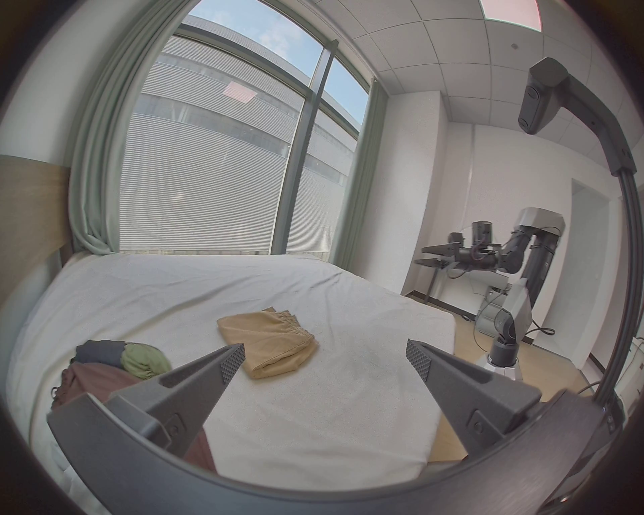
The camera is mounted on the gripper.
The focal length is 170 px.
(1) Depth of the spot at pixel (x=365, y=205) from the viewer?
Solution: 220.8 cm or so.
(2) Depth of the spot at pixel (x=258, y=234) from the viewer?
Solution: 153.1 cm or so.
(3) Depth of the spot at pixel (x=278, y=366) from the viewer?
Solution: 38.9 cm or so.
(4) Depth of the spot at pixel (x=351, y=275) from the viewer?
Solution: 147.8 cm or so.
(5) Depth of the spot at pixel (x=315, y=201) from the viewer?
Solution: 179.7 cm or so.
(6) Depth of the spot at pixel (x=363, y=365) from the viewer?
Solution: 47.8 cm or so.
